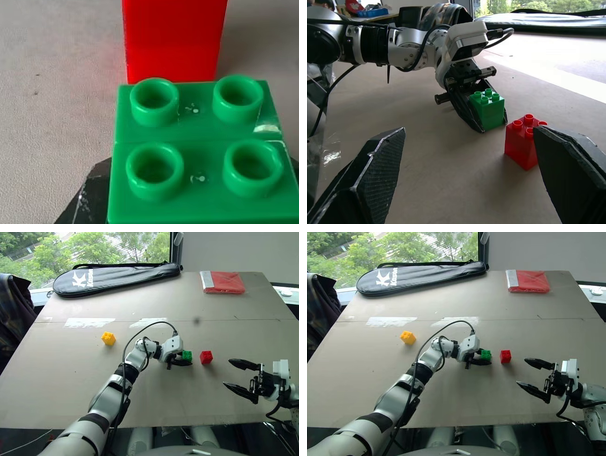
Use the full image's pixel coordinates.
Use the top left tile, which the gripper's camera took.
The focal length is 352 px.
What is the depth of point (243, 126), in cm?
7.3
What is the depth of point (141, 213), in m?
0.064
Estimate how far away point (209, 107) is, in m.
0.077
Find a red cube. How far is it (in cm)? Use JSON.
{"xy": [172, 8], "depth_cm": 10.7}
